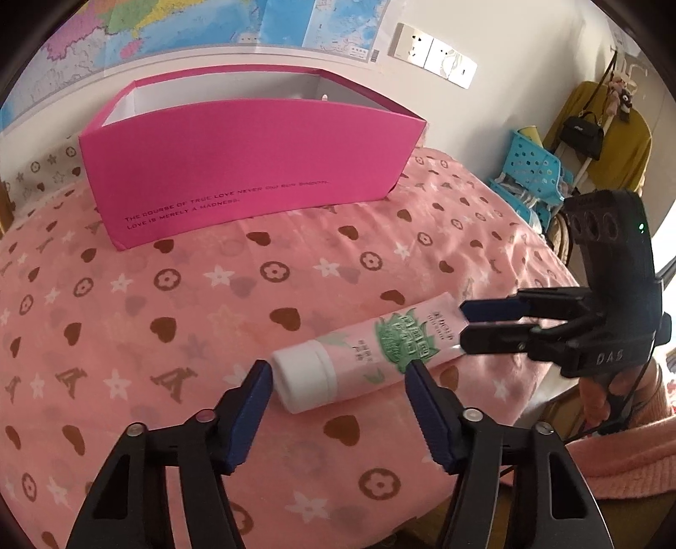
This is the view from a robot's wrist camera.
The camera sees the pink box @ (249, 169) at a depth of seventeen centimetres.
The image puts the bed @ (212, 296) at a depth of sixteen centimetres.
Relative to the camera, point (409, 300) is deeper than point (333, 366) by eight centimetres.
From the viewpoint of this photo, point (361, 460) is twelve centimetres away.
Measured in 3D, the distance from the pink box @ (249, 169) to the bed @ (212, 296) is ten centimetres.
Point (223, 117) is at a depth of thirteen centimetres.
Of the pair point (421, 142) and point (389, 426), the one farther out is point (421, 142).
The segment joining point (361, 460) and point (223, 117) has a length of twenty-two centimetres.
